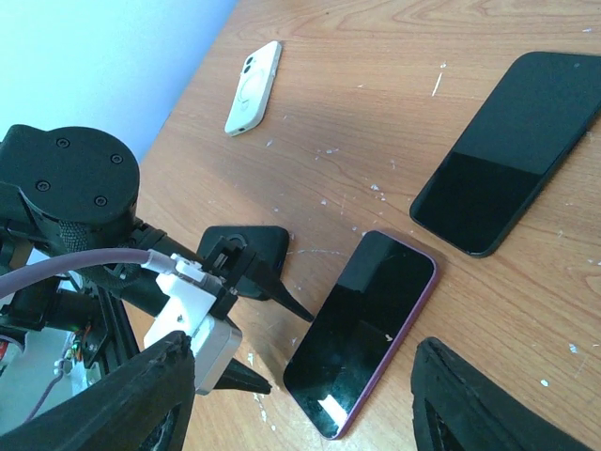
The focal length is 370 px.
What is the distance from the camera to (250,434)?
30.7 centimetres

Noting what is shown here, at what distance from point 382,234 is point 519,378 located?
0.425ft

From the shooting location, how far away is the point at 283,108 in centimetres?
48.0

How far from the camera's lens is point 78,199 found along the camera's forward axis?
0.608 ft

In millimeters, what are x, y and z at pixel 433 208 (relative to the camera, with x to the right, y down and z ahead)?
(97, -11, 268)

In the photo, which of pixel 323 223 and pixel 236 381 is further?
pixel 323 223

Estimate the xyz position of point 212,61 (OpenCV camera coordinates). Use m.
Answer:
(-0.176, -0.327, 0.738)

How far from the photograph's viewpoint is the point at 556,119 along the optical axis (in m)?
0.232

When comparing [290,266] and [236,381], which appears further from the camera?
[290,266]

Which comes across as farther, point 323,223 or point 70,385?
point 70,385

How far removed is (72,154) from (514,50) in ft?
1.035

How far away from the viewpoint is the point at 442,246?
0.259 m

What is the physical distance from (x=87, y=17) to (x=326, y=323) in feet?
2.544

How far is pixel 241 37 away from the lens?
0.685 metres

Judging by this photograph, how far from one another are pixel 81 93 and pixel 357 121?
65.6 cm

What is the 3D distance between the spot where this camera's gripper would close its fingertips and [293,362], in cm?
21.8

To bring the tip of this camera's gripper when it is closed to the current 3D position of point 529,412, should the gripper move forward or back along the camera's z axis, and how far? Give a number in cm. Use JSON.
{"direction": "back", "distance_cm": 3.3}

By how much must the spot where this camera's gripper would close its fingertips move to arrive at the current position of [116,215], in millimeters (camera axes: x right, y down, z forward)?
(-98, -37, 96)

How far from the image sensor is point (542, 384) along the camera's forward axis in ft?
0.628

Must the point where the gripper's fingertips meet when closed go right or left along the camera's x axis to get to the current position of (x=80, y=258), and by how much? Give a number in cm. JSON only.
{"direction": "left", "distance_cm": 9.4}

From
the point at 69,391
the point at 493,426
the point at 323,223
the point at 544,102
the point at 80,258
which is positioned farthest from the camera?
the point at 69,391

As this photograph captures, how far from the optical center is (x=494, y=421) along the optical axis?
0.204 ft

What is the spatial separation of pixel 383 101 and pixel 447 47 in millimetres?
72

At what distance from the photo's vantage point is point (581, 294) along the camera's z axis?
0.640 ft

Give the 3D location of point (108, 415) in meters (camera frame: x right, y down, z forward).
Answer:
(-0.032, 0.032, 0.061)

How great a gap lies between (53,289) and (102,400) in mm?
606

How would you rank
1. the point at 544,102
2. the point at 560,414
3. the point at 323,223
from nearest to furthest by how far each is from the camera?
the point at 560,414, the point at 544,102, the point at 323,223
